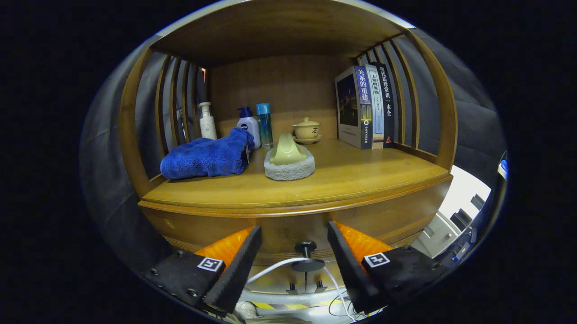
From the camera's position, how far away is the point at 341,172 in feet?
0.697

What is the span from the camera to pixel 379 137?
1.031ft

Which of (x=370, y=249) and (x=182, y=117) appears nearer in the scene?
(x=370, y=249)

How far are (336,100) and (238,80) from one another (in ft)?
1.140

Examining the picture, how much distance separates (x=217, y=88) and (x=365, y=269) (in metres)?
0.609

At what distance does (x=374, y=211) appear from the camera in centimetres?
14.6

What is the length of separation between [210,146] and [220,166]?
4.5cm

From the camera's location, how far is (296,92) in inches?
16.80

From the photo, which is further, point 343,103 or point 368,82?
point 343,103

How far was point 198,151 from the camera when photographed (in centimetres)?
21.2

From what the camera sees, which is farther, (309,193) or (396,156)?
(396,156)

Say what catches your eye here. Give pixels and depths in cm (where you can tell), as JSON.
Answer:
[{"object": "countertop", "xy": [351, 177], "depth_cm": 19.1}, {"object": "white cable", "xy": [274, 267]}, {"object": "teal bottle", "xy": [264, 124], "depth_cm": 39.4}, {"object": "blue towel", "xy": [205, 157], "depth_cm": 20.6}, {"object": "white pump bottle", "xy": [207, 120], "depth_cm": 36.3}, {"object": "pale green handle", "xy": [289, 161], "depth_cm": 19.8}]

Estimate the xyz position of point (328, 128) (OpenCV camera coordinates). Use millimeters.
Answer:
(121, -160, 484)

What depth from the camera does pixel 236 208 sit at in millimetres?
152

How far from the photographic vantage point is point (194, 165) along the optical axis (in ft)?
0.672

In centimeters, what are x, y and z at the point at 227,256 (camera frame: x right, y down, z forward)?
(-4.8, 7.4, 8.1)

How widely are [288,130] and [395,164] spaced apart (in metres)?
0.358

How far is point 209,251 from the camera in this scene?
0.082 m
